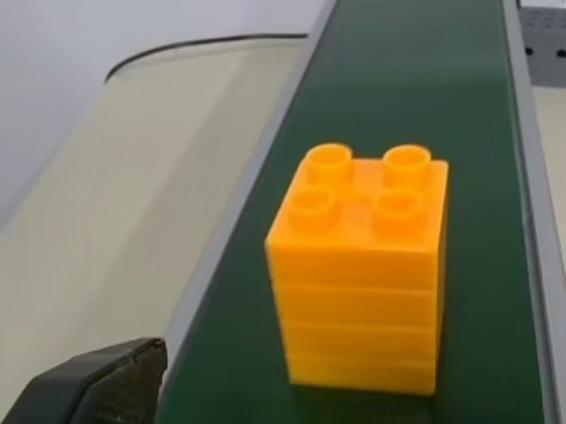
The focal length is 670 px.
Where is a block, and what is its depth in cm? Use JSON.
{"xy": [355, 243], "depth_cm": 10.7}
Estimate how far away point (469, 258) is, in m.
0.15
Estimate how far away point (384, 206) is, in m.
0.11
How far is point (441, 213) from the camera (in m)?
0.11
